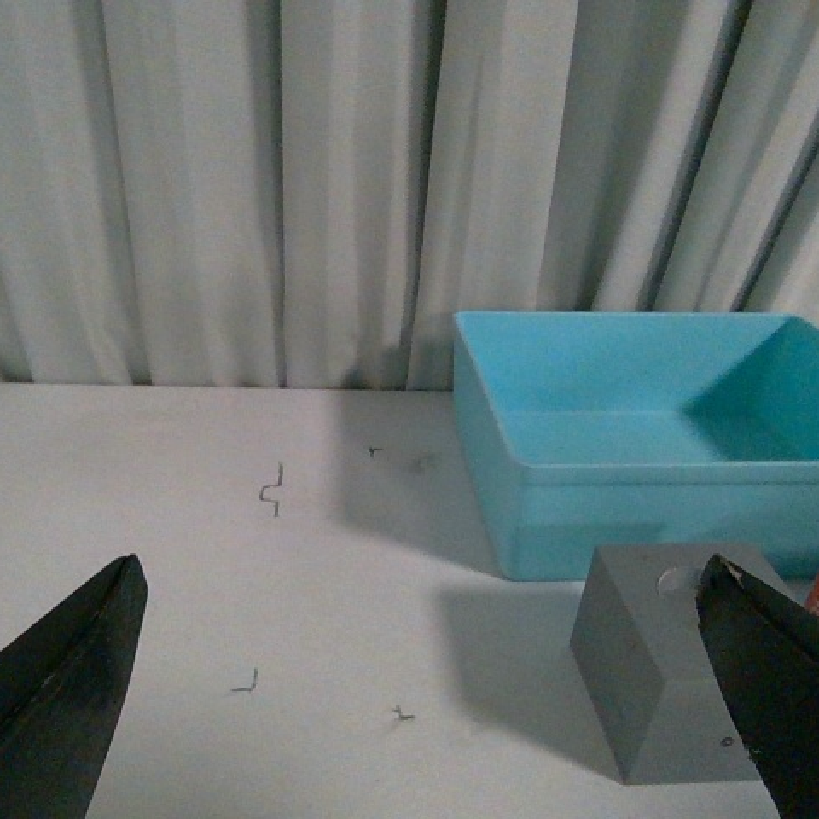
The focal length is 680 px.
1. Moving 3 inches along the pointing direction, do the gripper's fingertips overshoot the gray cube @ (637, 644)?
no
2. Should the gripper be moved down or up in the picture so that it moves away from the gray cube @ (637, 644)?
up
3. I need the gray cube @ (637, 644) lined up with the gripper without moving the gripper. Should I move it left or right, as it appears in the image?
left
